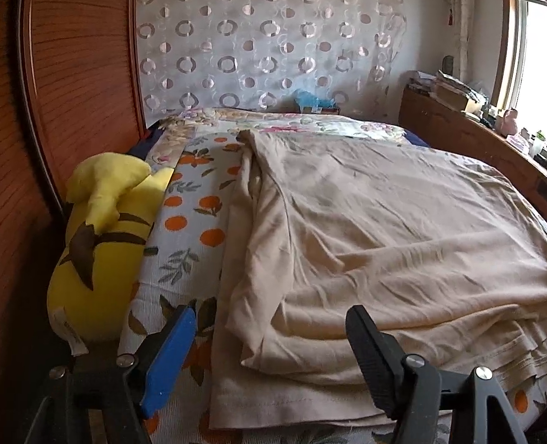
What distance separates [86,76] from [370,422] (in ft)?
3.156

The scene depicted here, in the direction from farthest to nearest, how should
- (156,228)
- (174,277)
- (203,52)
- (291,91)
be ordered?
(291,91) → (203,52) → (156,228) → (174,277)

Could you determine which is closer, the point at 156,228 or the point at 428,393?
the point at 428,393

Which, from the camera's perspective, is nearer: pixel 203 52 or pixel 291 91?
pixel 203 52

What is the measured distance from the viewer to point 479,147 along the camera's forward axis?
124.0 centimetres

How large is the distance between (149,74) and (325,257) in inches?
82.81

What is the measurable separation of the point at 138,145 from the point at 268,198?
3.229 ft

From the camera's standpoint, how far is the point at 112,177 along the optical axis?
1.175 ft

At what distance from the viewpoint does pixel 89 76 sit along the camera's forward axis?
1.868 ft

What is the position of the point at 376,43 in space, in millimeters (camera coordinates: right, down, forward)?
(839, -1491, 1619)

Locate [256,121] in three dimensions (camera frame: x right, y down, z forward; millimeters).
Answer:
(-84, -514, 1244)

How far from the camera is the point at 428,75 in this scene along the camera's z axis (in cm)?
166.3

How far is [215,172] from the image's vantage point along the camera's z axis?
0.941ft

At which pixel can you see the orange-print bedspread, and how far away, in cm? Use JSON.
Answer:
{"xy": [189, 231], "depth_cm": 20.9}

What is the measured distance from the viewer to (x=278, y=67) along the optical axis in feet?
5.783

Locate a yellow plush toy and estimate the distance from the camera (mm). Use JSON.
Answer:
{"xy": [105, 240], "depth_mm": 300}

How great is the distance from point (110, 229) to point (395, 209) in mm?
370

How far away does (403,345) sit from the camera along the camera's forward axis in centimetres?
13.4

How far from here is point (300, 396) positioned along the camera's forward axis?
0.351 feet

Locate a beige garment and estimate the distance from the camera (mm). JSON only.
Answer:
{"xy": [381, 236], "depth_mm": 216}
